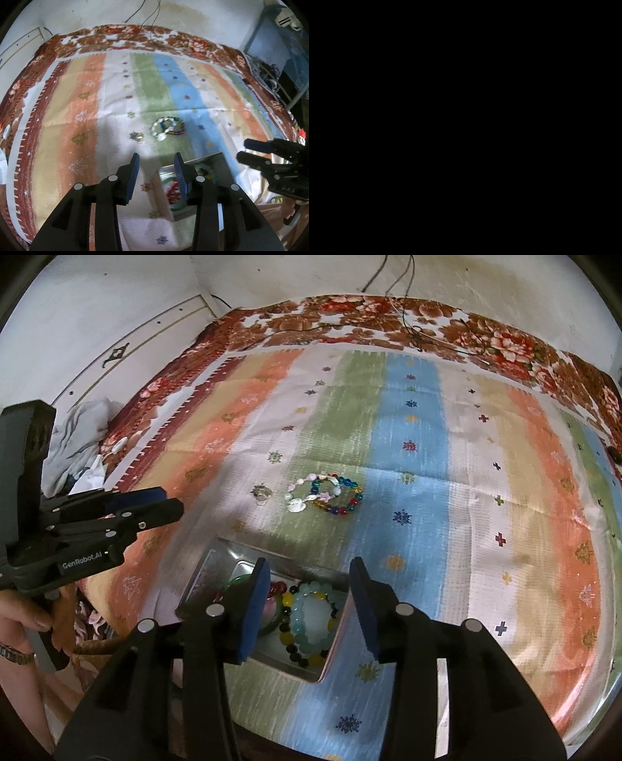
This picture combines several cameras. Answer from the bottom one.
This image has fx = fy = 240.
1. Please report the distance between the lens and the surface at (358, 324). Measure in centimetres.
61.2
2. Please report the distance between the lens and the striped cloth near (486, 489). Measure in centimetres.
26.5
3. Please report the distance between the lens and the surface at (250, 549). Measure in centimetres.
21.2
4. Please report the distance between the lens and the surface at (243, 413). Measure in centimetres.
42.3
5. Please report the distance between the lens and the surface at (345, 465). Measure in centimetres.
32.2
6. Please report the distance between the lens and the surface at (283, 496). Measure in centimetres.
31.2
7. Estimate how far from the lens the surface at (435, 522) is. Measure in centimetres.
25.7
